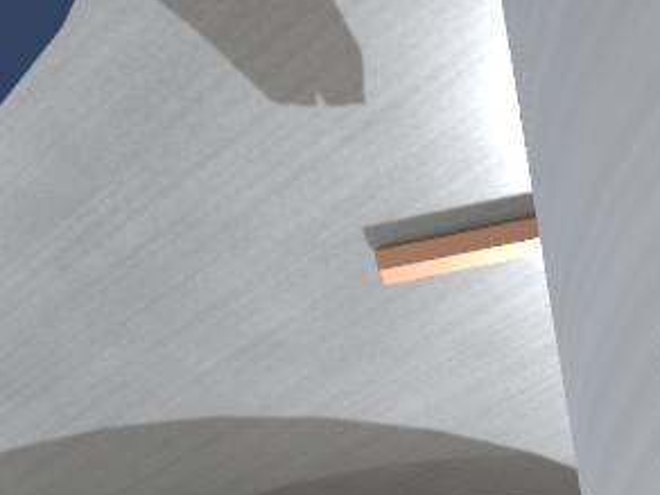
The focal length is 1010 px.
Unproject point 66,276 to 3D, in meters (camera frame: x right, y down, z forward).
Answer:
(-0.036, 0.004, 0.143)

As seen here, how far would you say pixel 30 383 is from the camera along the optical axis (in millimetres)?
160

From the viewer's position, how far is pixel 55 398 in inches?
6.39

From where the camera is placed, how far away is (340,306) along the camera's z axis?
0.477 feet

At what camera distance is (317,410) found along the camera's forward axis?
0.532 ft

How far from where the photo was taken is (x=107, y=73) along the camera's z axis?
120 mm

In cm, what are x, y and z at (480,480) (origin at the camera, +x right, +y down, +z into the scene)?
(2.6, 4.1, 17.5)

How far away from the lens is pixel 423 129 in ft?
0.40

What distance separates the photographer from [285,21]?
4.48 inches

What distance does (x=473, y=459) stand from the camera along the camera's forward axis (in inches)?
6.72

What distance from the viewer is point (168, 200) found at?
0.435ft
